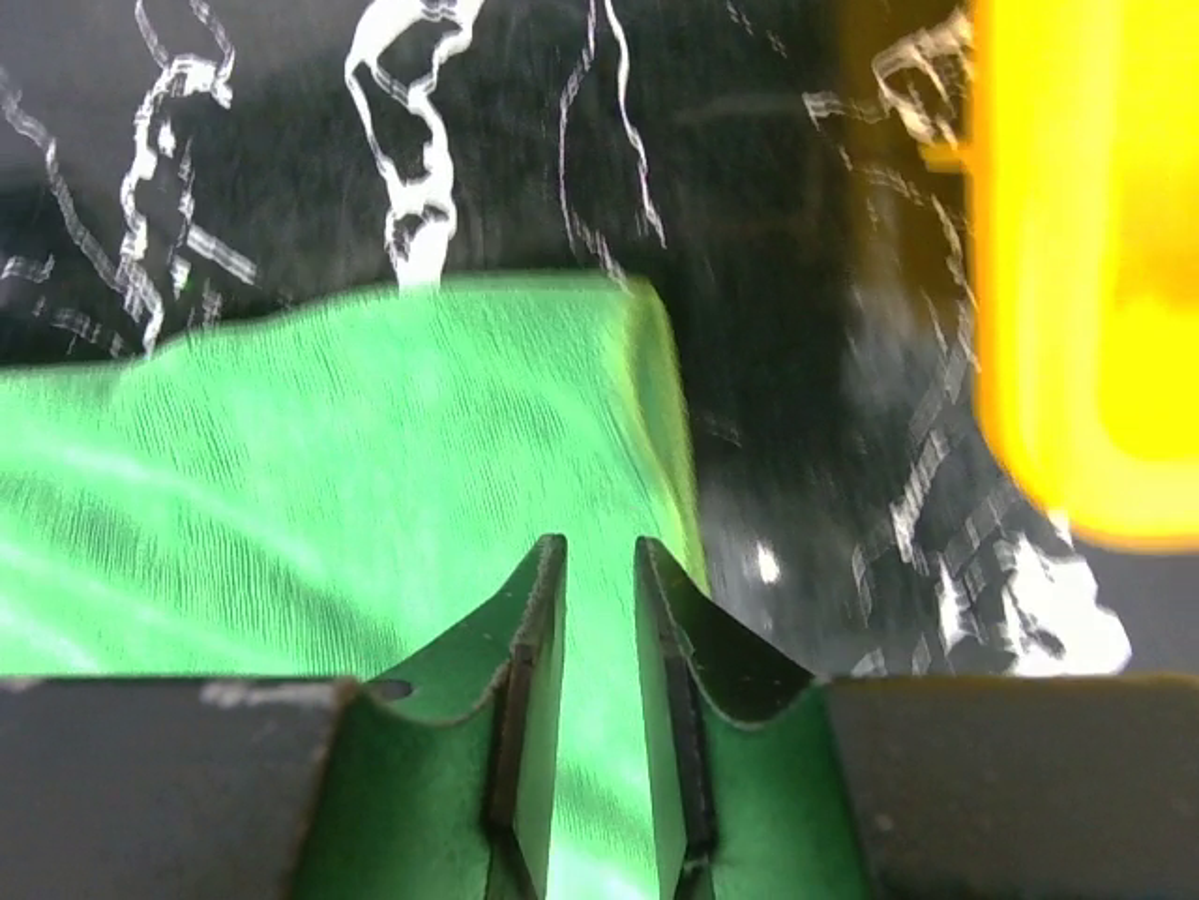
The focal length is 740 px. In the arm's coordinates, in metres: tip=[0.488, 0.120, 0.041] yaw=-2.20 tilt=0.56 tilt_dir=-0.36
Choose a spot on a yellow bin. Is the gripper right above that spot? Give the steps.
Yellow bin: pixel (1080, 158)
Going straight down, the gripper lands at: (614, 514)
Gap right in the image ≈ 0.062 m
Gap up in the image ≈ 0.071 m
Image right, in the arm's axes = (cos(yaw), sin(yaw)) = (cos(-2.20), sin(-2.20)) = (-0.589, -0.808)
Image up, in the arm's axes = (-sin(yaw), cos(yaw)) = (0.808, -0.589)
Move = gap right × image right + gap up × image up = 0.062 × (-0.589, -0.808) + 0.071 × (0.808, -0.589) = (0.021, -0.092) m
Goal = tip + move = (0.488, 0.120) + (0.021, -0.092) = (0.509, 0.028) m
Length of the move = √(0.021² + (-0.092)²) = 0.094 m
Lined up (within 0.02 m)? 0.094 ≥ 0.02, so no
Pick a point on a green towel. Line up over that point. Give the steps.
Green towel: pixel (289, 495)
Going straight down, the gripper lands at: (614, 514)
Gap right in the image ≈ -0.083 m
Gap up in the image ≈ -0.001 m
Image right, in the arm's axes = (cos(yaw), sin(yaw)) = (cos(-2.20), sin(-2.20)) = (-0.589, -0.808)
Image up, in the arm's axes = (-sin(yaw), cos(yaw)) = (0.808, -0.589)
Move = gap right × image right + gap up × image up = -0.083 × (-0.589, -0.808) + (-0.001) × (0.808, -0.589) = (0.048, 0.068) m
Goal = tip + move = (0.488, 0.120) + (0.048, 0.068) = (0.536, 0.188) m
Length of the move = √(0.048² + 0.068²) = 0.083 m
Lined up before the move (within 0.02 m)? 0.083 ≥ 0.02, so no
